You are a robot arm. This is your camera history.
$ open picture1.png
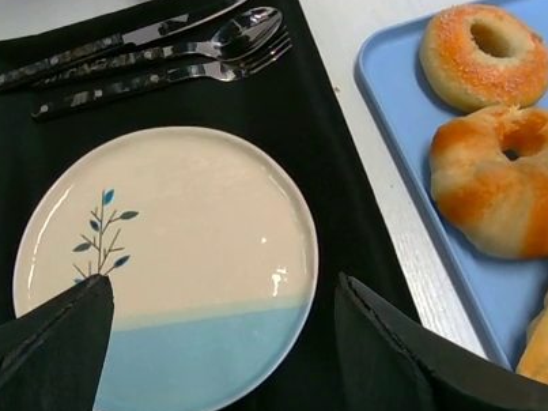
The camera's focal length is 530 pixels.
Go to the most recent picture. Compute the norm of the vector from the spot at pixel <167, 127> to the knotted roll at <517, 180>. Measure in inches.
9.7 inches.

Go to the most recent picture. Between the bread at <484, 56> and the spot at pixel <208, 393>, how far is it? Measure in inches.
11.9 inches.

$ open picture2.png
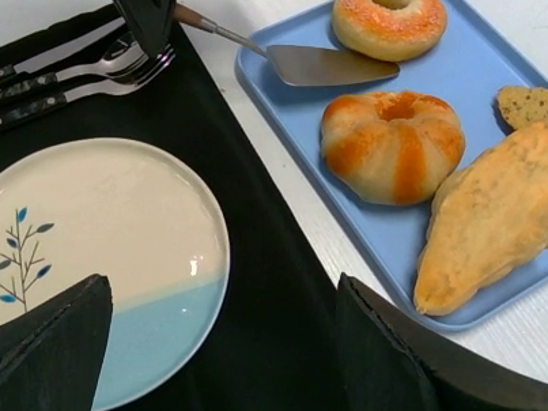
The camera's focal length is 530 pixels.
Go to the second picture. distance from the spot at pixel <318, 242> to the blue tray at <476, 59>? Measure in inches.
9.1 inches.

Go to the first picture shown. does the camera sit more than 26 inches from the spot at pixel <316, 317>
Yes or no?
No.

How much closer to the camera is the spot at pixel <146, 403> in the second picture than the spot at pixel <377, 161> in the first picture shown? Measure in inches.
2.8 inches.

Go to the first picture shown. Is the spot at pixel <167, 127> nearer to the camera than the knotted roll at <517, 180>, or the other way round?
The knotted roll at <517, 180>.

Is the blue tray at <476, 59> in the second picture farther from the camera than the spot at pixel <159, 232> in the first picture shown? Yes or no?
Yes.

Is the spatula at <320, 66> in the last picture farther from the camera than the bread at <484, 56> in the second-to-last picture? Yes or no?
Yes.

